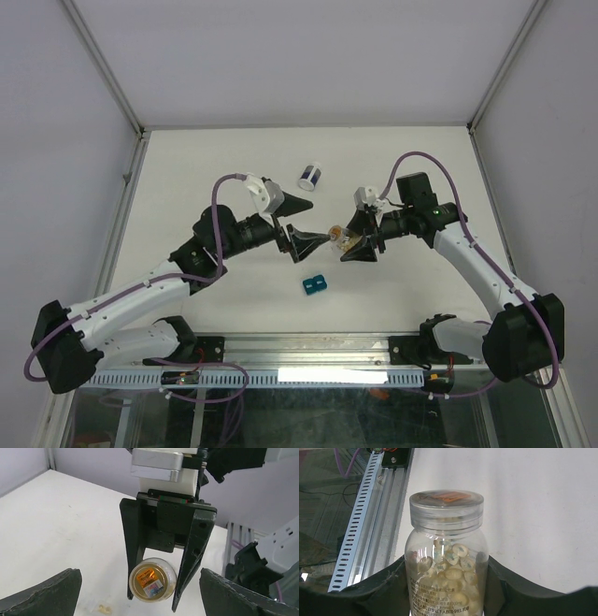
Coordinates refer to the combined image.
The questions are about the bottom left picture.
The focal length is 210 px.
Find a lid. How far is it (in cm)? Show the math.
Pixel: (152, 579)
Edges: (135, 568), (162, 595)
Apparent size = √((162 − 135)² + (595 − 568)²) = 38 px
Real size ≈ 3.7 cm
Distance = focal length × real size / apparent size = 210 × 3.7 / 38 = 20.4 cm
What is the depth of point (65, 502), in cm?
67.9
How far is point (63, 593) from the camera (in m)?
0.12
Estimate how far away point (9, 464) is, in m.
0.67
